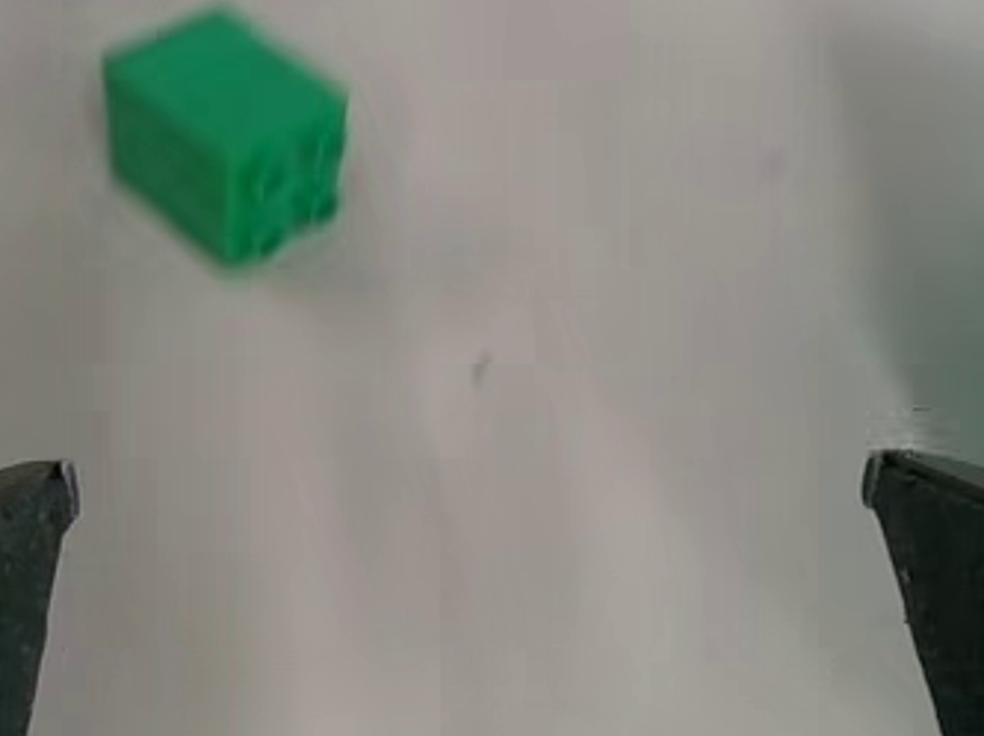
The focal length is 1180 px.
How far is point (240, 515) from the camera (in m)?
0.20
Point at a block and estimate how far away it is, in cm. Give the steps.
Pixel: (229, 140)
Endpoints: (126, 46), (330, 221)
Span in pixels = sqrt((330 - 126)**2 + (221 - 46)**2) = 269 px
Physical span ~ 5.5 cm
Distance from the camera = focal length * physical span / span in pixels = 1180 * 5.5 / 269 = 24.1 cm
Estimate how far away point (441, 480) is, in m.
0.22
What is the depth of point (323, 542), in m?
0.20
